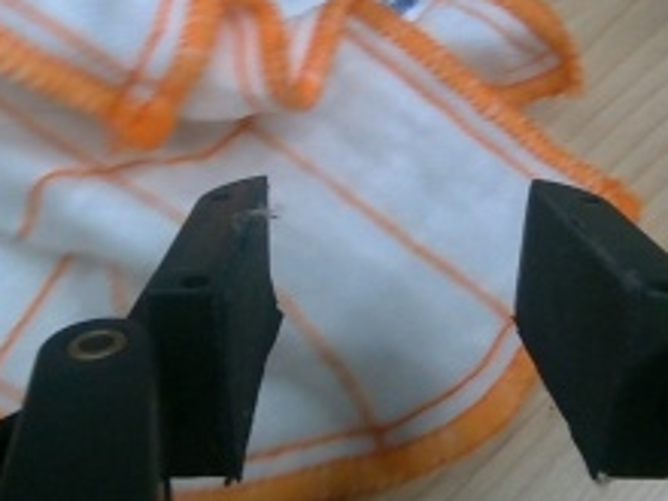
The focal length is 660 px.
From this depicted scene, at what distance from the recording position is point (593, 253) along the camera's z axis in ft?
0.265

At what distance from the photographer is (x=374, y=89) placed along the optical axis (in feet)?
0.526

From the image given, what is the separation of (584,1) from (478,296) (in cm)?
11.3

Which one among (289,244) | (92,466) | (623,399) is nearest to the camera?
(92,466)

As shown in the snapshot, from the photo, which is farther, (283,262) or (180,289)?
(283,262)

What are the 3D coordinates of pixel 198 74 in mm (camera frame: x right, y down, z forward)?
(-27, -36, 132)

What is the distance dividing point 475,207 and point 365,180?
1.11 inches

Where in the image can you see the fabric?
[150, 153]

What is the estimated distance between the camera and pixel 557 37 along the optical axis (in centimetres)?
15.9

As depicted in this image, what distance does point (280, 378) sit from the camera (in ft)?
0.471

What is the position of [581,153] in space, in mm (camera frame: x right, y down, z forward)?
(66, -26, 175)

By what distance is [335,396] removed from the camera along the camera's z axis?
142mm

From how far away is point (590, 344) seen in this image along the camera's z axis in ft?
0.270

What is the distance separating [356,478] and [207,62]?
8.9 cm

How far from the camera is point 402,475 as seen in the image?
5.28 inches

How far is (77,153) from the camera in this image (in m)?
0.145

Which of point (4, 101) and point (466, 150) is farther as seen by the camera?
point (466, 150)

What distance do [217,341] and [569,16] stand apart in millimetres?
174
